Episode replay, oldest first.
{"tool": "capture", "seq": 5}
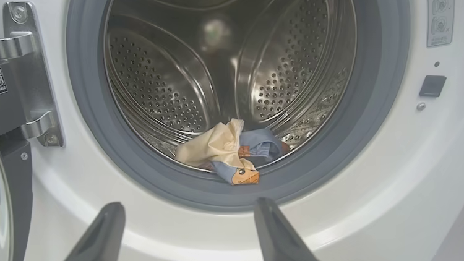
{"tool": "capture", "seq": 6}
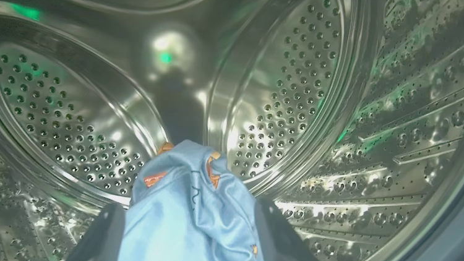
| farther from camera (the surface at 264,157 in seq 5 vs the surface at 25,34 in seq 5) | the surface at 264,157 in seq 5 |
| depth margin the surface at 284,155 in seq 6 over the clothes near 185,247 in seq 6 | 31 cm |
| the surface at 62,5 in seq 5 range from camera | 28 cm |
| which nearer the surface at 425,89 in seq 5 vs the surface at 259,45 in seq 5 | the surface at 425,89 in seq 5 |
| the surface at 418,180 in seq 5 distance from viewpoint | 38 cm |
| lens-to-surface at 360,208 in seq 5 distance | 40 cm |
